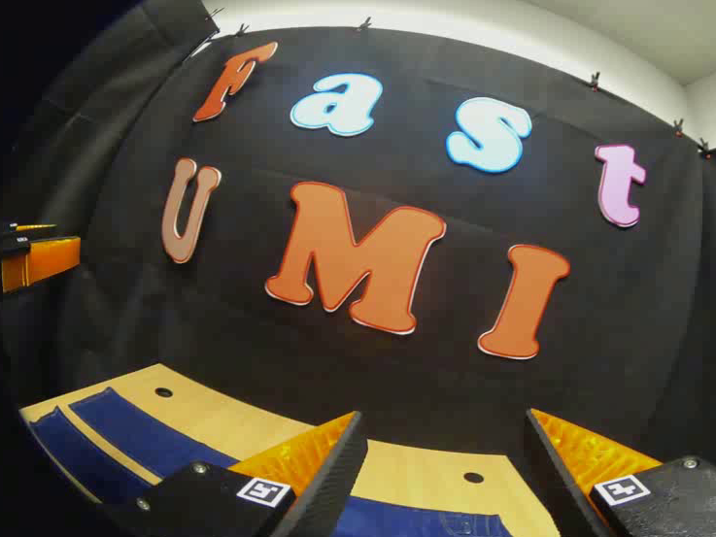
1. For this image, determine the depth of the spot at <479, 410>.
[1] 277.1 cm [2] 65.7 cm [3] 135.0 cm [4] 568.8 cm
2
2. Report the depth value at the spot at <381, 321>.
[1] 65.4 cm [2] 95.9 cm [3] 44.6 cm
1
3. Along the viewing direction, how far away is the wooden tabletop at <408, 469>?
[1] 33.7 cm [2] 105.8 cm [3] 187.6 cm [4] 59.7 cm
4
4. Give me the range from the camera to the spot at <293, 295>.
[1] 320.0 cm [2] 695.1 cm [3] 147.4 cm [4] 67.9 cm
4
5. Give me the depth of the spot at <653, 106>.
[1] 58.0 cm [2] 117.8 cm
1
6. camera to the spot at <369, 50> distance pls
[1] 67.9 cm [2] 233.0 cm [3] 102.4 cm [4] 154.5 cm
1
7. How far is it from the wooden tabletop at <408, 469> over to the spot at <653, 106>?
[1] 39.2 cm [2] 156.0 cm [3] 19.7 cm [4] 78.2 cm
2
